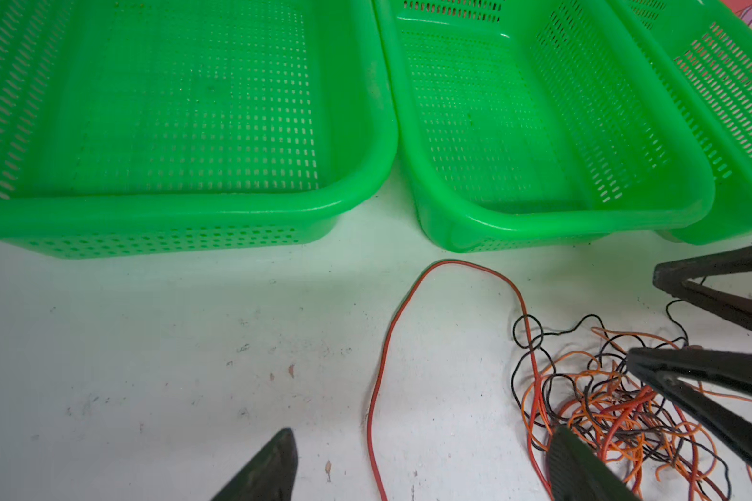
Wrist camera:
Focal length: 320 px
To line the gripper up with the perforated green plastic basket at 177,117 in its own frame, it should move 203 mm to the left and 72 mm up.
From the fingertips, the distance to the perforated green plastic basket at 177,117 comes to 317 mm.
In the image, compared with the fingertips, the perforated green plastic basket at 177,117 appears higher.
